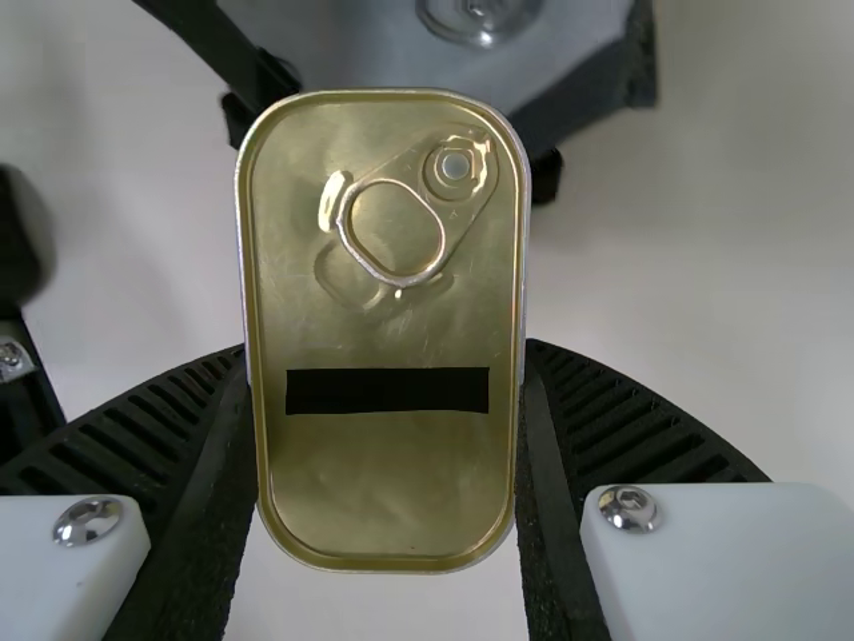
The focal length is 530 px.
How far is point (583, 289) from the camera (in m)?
0.27
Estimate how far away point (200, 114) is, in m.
0.29
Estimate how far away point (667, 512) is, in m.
0.06
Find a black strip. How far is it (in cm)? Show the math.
Pixel: (387, 391)
Edge pixels: (286, 392), (487, 390)
Size in pixels = √((487 - 286)² + (392 - 390)²) = 201 px
Physical size ≈ 3.9 cm
Distance from the camera = focal length × physical size / size in pixels = 530 × 3.9 / 201 = 10.3 cm
